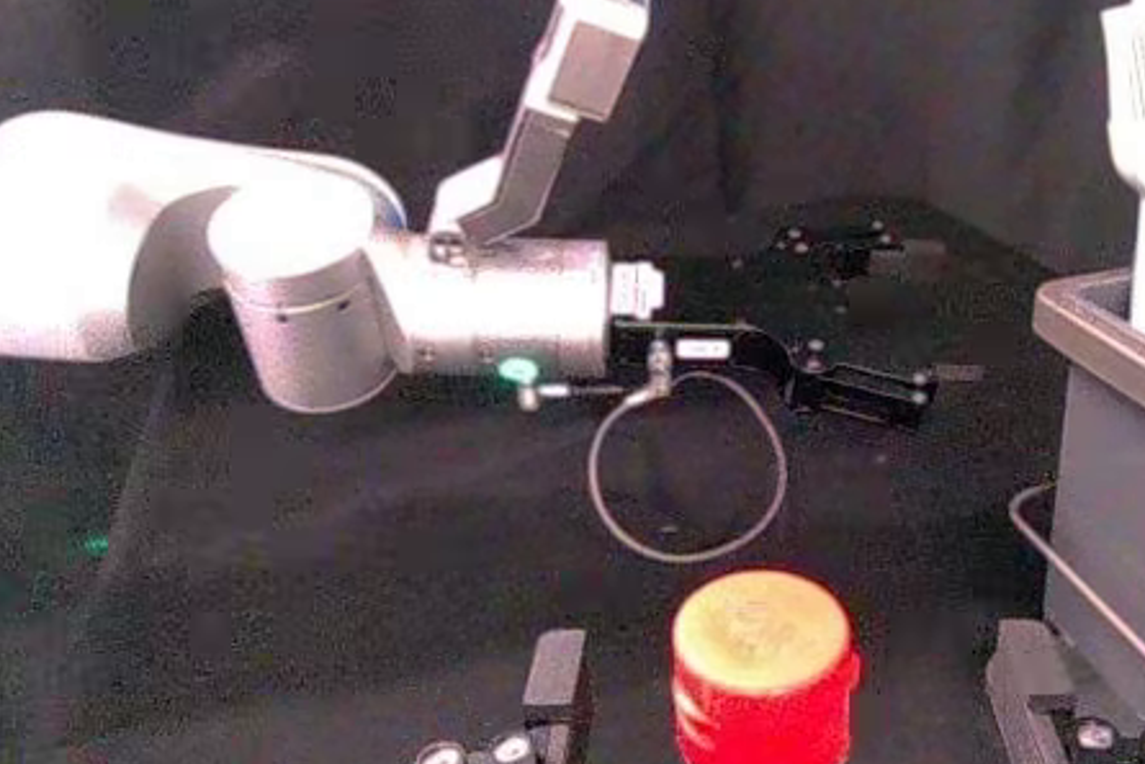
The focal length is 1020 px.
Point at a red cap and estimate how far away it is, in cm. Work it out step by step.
Position in the image: (768, 667)
Edge pixels: (672, 685), (855, 685)
Apparent size = 855 - 672 = 183 px
Physical size ≈ 2.9 cm
Depth = focal length · physical size / apparent size = 1020 · 2.9 / 183 = 16.2 cm
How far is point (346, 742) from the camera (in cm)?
35.9
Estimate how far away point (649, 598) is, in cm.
42.5
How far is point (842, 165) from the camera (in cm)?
90.6
